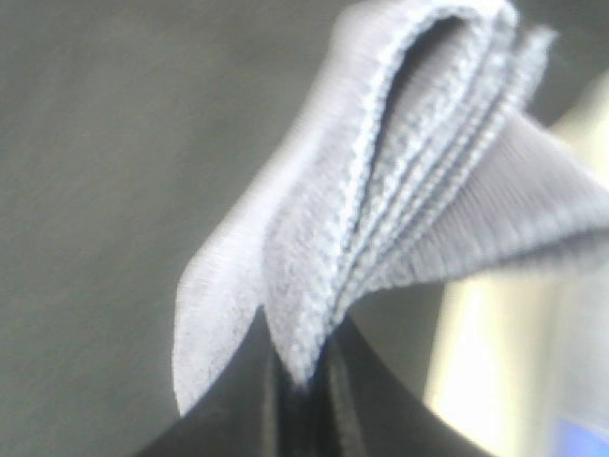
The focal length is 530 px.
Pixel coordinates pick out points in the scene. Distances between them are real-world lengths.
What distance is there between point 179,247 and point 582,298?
0.334 metres

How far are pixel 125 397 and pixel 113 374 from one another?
0.79 inches

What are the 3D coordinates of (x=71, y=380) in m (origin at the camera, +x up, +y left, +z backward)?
(-0.117, 0.180, -0.420)

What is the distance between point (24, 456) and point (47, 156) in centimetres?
23.4

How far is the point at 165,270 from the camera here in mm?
441

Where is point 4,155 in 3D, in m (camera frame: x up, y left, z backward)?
(0.062, 0.251, -0.447)

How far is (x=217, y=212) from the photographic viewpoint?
45.3 cm

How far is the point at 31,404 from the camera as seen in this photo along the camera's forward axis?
1.359 feet

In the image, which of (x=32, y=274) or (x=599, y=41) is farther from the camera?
(x=599, y=41)

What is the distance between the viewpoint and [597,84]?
501 mm

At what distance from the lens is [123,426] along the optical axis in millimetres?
417

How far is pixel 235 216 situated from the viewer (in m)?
0.454

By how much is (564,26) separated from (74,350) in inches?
20.45

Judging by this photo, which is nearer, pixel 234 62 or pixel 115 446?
pixel 115 446

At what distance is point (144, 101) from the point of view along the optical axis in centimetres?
46.5

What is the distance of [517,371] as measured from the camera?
0.439 m

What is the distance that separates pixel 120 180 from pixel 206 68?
0.126 m

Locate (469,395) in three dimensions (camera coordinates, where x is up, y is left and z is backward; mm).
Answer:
(-131, -129, -435)

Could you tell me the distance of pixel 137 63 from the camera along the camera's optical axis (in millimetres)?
470

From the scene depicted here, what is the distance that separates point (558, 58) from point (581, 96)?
0.041 meters
